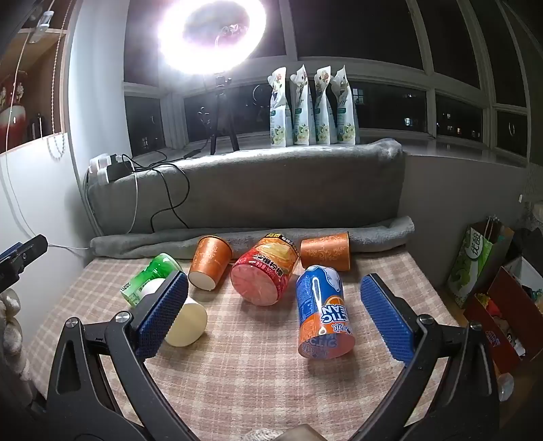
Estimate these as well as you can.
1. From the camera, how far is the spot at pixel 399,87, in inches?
roughly 36.4 in
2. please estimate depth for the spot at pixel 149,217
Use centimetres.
roughly 46.1 cm
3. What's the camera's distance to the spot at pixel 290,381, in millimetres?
roughly 185 mm
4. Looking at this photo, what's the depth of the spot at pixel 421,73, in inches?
roughly 32.8 in
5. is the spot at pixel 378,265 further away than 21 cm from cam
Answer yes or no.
yes
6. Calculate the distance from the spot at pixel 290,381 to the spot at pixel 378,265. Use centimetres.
roughly 26.0 cm
